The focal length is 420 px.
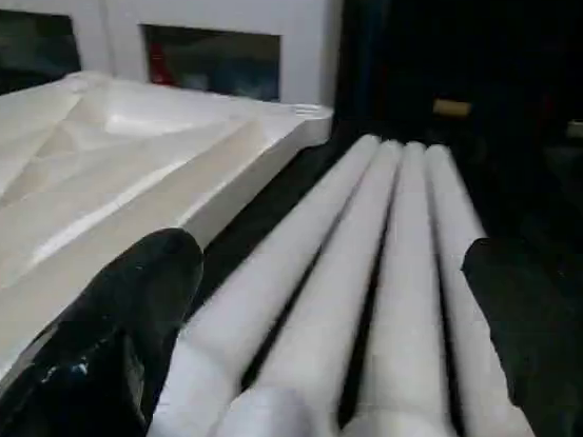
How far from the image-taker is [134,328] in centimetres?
7.1

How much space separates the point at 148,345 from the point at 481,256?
0.07 meters

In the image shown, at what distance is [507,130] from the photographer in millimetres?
688

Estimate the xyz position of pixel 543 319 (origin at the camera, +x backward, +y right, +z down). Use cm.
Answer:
(-7.1, 4.4, 1.8)

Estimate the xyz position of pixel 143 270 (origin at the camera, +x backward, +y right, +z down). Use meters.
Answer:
(-0.079, -0.028, 0.010)

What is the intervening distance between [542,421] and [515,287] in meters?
0.02

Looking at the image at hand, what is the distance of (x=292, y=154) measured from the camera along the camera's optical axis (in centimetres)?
46.2

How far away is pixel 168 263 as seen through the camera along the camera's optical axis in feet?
0.28

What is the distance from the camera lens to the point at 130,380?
7.0 cm

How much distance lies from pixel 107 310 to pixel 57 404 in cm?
1.6

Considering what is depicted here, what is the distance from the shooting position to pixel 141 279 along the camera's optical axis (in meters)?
0.08

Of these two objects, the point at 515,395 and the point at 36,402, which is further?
the point at 515,395

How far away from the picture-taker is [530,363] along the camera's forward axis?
7.3cm

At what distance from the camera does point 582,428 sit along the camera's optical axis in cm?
6.2

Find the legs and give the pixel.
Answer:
(389,241)
